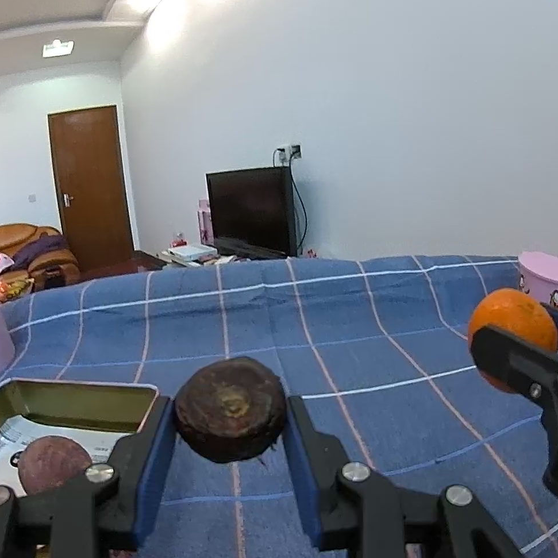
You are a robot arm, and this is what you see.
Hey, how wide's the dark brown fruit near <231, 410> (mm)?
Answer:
35 mm.
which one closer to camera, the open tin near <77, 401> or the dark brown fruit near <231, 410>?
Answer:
The dark brown fruit.
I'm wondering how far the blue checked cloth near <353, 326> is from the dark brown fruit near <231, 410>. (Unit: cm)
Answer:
31 cm.
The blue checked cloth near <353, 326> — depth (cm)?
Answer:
38 cm.
